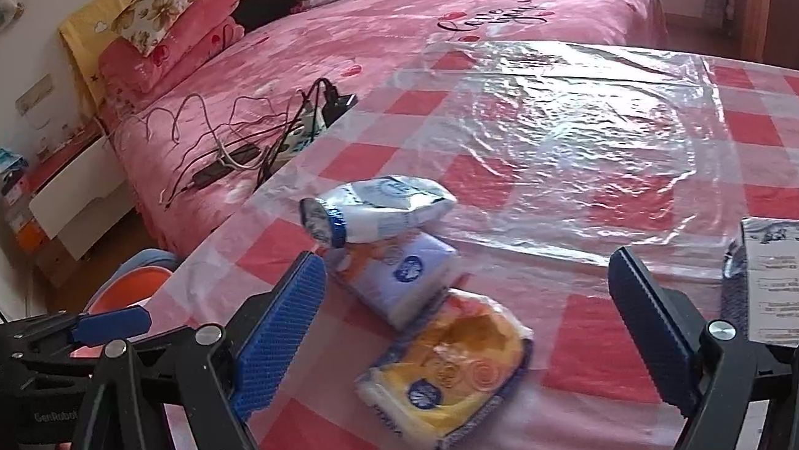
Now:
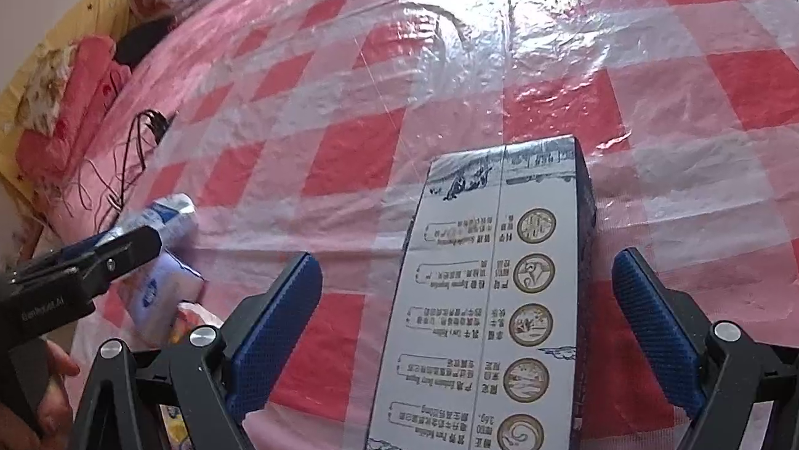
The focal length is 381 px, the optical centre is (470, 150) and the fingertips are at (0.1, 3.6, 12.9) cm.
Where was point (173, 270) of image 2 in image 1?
[450, 254]
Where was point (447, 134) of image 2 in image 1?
[711, 206]
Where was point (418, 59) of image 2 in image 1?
[668, 140]
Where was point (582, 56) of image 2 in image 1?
[788, 175]
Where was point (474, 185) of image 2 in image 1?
[778, 237]
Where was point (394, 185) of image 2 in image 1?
[679, 232]
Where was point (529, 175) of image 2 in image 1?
out of view
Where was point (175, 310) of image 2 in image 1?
[440, 295]
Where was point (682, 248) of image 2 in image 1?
out of view
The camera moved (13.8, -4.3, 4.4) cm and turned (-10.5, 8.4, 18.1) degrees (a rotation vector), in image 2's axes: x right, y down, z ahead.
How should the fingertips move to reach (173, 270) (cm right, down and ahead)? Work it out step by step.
In image 1: (450, 254)
Lens distortion: too large to triangulate
Depth ≈ 15.7 cm
Right of the camera ≈ -16.7 cm
Down from the camera ≈ 6.7 cm
From the fingertips = (right, down, depth) - fingertips = (-16.7, 6.7, 15.7) - (0.1, 3.6, 12.9) = (-16.8, 3.1, 2.8) cm
Would the fingertips close on that exact spot? no
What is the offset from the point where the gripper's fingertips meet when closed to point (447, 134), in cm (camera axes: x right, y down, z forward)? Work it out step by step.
In image 1: (711, 206)
Lens distortion: too large to triangulate
Depth ≈ 19.3 cm
Right of the camera = (x - centre x) * depth / focal length = (447 - 470) * 19.3 / 381 = -1.2 cm
Down from the camera = (y - centre y) * depth / focal length = (134 - 150) * 19.3 / 381 = -0.8 cm
From the fingertips = (right, down, depth) - fingertips = (-1.2, -0.8, 19.3) - (0.1, 3.6, 12.9) = (-1.3, -4.4, 6.4) cm
Would the fingertips close on that exact spot? no
